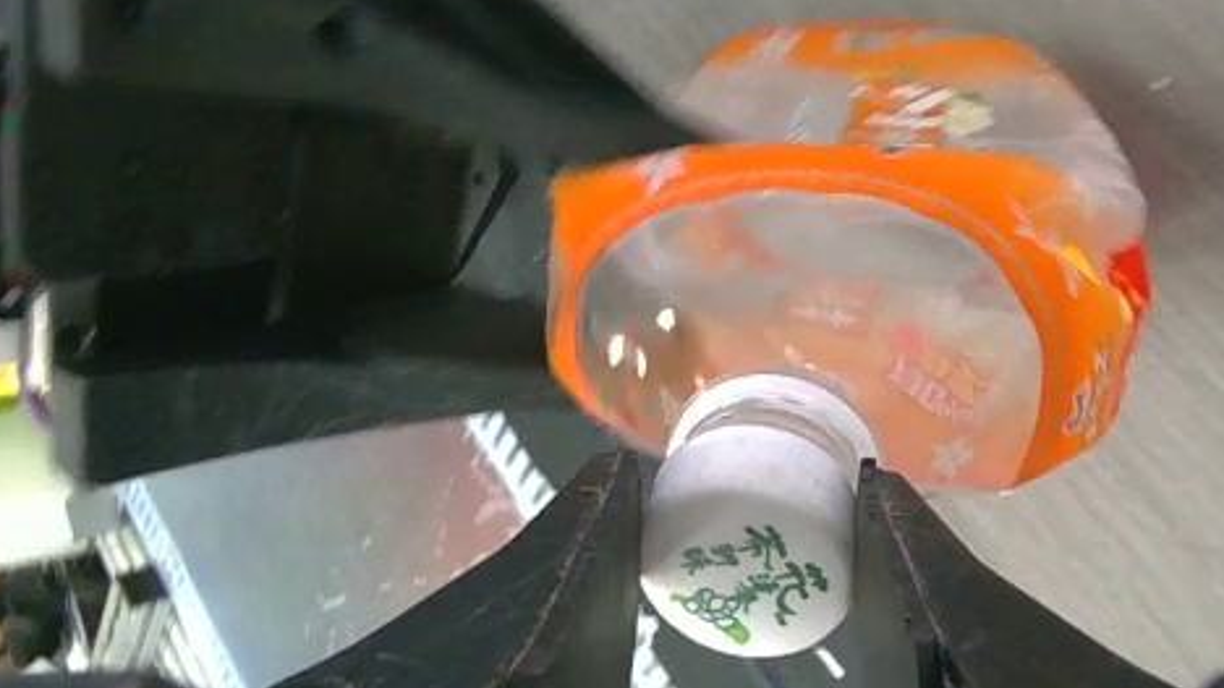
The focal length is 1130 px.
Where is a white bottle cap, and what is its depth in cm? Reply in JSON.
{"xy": [751, 498], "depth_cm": 13.6}
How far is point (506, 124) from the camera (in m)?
0.202
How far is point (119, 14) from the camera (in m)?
0.171
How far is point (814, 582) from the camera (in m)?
0.141
